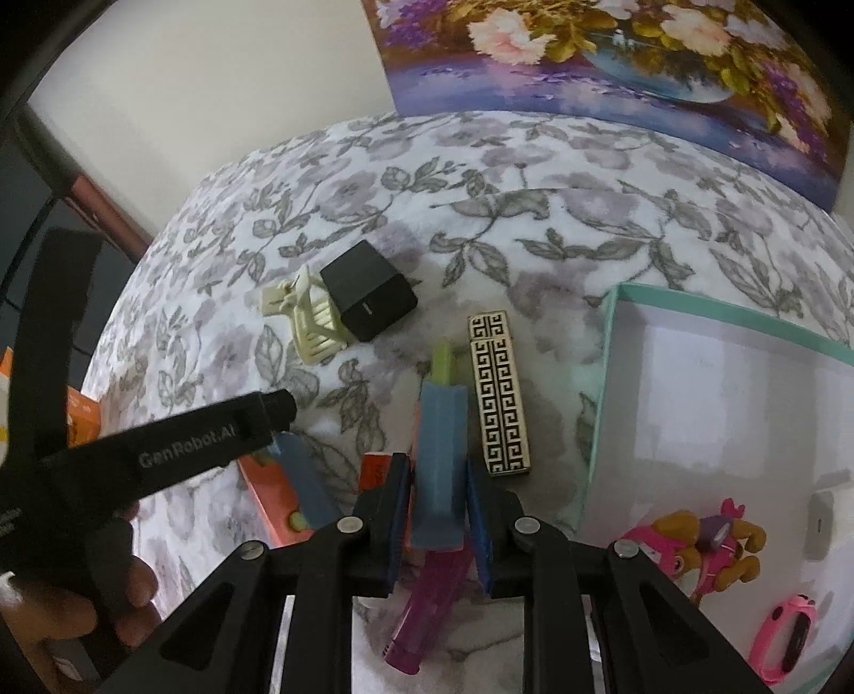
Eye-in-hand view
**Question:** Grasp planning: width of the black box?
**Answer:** 3.8 cm.

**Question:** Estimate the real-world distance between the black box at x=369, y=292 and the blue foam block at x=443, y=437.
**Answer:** 9.5 cm.

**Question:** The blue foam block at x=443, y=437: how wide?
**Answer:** 1.7 cm.

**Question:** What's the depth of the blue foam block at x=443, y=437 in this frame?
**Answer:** 11.3 cm.

